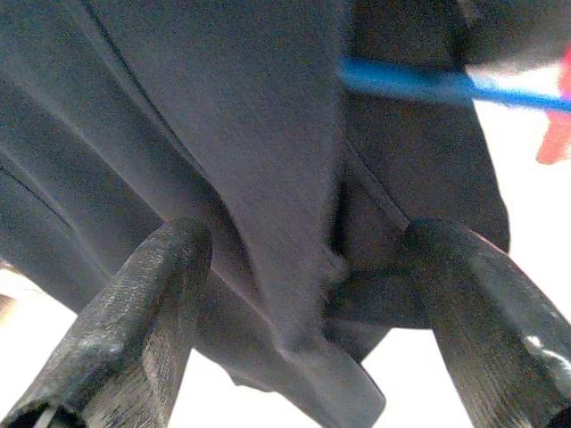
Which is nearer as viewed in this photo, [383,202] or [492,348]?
[492,348]

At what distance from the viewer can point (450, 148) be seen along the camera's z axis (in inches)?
4.18

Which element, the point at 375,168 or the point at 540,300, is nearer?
the point at 540,300

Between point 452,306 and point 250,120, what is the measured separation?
0.060m

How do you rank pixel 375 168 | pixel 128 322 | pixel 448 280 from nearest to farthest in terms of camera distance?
pixel 128 322, pixel 448 280, pixel 375 168

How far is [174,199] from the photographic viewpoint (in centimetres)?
11.9

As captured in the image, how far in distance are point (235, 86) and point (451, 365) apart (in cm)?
7.6

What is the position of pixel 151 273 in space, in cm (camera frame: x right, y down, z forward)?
(-2.6, 1.1, 6.8)

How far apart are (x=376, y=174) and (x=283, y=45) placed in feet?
0.168

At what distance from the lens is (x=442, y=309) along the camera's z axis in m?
0.081

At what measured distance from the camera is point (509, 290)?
0.211 ft

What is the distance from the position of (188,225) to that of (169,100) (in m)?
0.031

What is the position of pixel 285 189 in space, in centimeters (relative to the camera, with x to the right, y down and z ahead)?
(-0.1, -0.6, 9.0)

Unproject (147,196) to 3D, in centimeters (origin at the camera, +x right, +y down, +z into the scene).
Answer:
(-4.7, -0.6, 12.1)

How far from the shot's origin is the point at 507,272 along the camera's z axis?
0.068 m

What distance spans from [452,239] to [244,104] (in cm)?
5.5

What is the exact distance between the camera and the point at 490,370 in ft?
0.210

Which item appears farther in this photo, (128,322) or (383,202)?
(383,202)

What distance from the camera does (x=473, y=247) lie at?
0.076m

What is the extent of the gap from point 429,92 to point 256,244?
64 mm

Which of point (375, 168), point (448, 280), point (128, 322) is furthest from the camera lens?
point (375, 168)

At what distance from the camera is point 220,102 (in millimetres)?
81

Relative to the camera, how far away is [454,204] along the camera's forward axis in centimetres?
11.6
